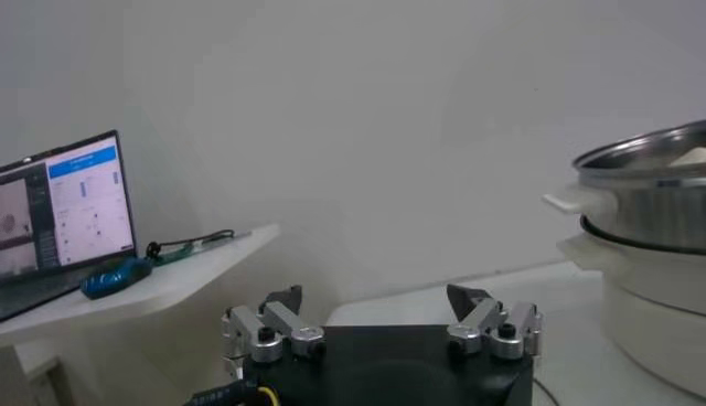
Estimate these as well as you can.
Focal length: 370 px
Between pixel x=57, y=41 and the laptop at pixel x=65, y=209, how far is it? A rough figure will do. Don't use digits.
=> sixteen inches
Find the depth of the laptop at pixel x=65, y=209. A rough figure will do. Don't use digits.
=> twenty-eight inches
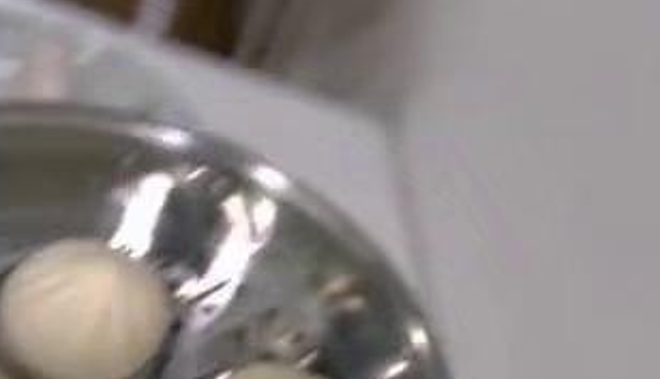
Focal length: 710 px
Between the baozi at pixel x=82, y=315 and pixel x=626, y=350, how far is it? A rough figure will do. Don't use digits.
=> fourteen inches
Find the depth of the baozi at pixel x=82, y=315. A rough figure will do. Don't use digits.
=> fourteen inches
